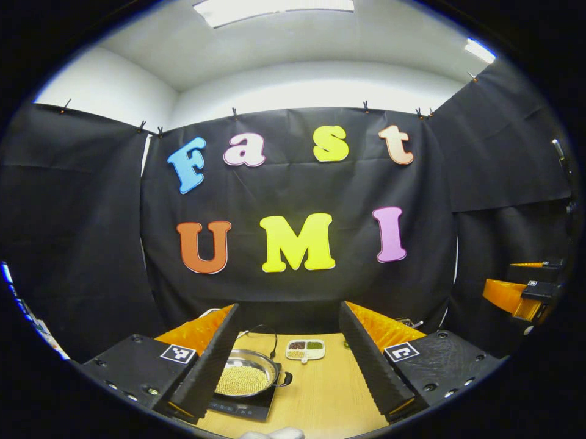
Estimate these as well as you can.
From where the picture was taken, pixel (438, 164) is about 821mm away.
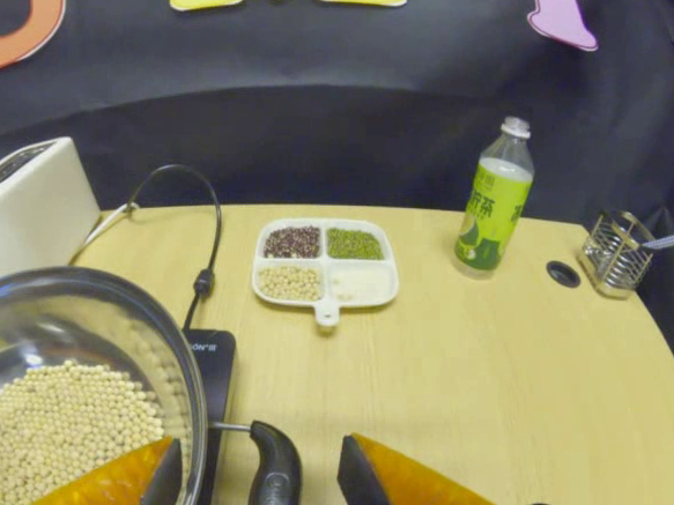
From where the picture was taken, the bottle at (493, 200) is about 380mm away.
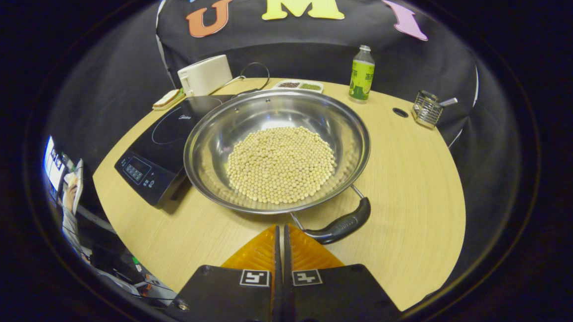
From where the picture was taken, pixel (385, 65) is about 460mm away.
